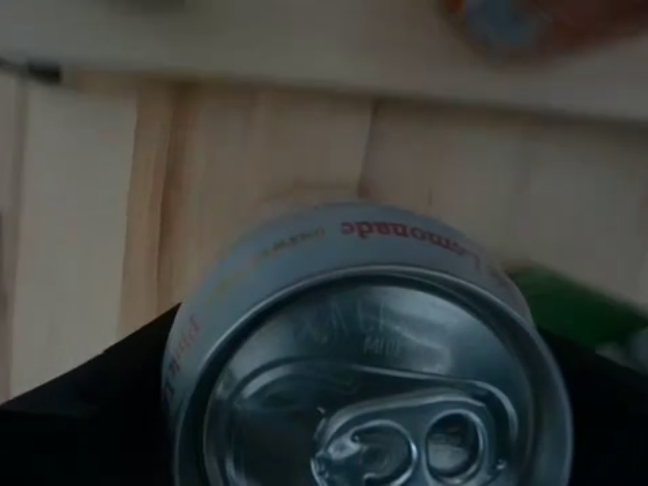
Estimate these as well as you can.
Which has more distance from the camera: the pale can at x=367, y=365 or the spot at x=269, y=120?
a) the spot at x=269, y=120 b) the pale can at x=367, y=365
a) the spot at x=269, y=120

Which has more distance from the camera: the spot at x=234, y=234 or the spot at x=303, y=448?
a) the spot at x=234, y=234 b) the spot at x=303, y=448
a) the spot at x=234, y=234

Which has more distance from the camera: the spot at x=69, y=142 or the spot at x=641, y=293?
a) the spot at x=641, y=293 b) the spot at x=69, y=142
a) the spot at x=641, y=293

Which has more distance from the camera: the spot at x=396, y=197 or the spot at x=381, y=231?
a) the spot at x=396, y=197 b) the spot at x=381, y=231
a) the spot at x=396, y=197

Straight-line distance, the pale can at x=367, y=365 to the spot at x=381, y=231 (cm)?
2.1 centimetres

